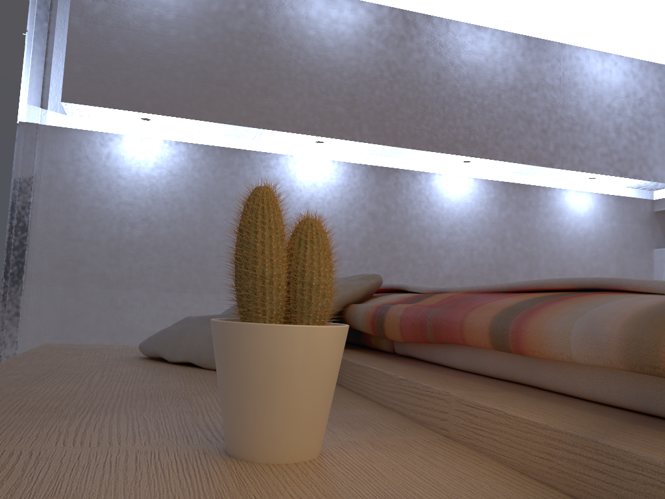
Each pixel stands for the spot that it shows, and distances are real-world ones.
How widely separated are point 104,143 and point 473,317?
2720mm

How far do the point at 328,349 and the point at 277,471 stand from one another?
12 cm

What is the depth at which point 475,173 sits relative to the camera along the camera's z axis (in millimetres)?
3712

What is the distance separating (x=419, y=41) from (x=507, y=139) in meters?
0.80

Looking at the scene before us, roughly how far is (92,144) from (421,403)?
2.77 metres

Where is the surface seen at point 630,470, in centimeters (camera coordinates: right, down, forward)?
(22, 16, 43)

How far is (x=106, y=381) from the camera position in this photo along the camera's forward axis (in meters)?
1.00

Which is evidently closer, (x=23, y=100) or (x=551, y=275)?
(x=23, y=100)

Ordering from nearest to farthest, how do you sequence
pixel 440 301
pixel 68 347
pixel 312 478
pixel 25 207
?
pixel 312 478 → pixel 440 301 → pixel 68 347 → pixel 25 207

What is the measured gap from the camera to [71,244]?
2968 mm

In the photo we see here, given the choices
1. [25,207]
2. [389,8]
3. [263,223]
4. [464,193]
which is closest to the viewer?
[263,223]

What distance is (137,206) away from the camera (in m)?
3.08

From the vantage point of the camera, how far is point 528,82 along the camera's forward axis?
3.62 m

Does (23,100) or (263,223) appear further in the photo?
(23,100)

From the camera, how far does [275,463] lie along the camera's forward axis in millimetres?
543

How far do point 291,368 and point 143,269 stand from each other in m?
2.71

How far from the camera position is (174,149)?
3.16 meters

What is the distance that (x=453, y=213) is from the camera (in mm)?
3642

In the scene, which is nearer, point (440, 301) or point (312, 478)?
point (312, 478)

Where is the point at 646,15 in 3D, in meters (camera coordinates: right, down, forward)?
(2.00, -1.49, 3.67)

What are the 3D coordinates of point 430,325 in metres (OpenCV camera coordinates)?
(0.16, 0.12, 0.93)

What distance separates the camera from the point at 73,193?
2989 millimetres

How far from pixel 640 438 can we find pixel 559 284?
0.39 meters
